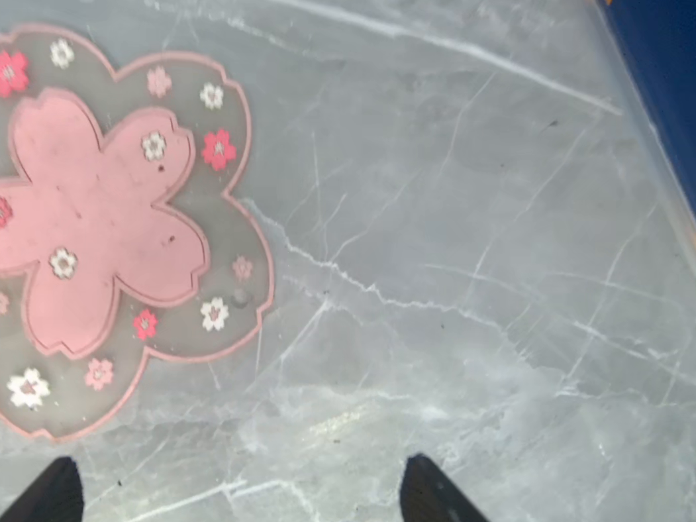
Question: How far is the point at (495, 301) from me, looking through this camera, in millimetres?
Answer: 212 millimetres from the camera.

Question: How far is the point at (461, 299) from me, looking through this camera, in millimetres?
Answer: 207 millimetres from the camera.

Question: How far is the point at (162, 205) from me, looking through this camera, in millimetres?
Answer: 169 millimetres from the camera.

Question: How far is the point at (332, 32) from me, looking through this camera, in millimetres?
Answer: 198 millimetres from the camera.

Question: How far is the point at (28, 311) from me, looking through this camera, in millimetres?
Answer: 151 millimetres from the camera.

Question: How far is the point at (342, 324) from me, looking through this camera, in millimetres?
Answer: 190 millimetres from the camera.

